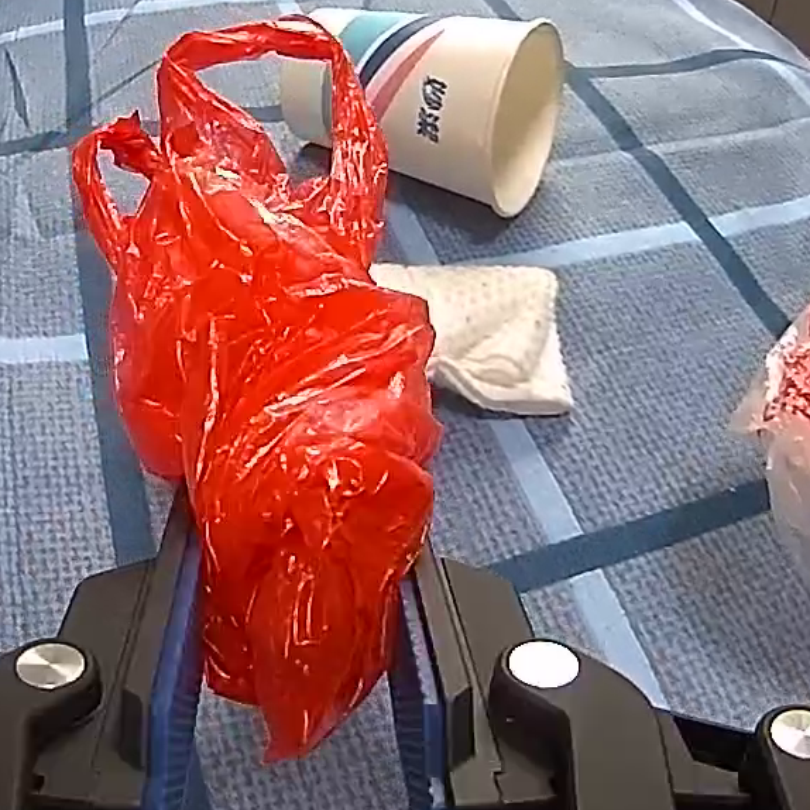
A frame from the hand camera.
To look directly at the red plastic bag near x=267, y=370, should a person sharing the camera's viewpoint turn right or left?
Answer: left
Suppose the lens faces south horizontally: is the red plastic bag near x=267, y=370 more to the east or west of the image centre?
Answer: east
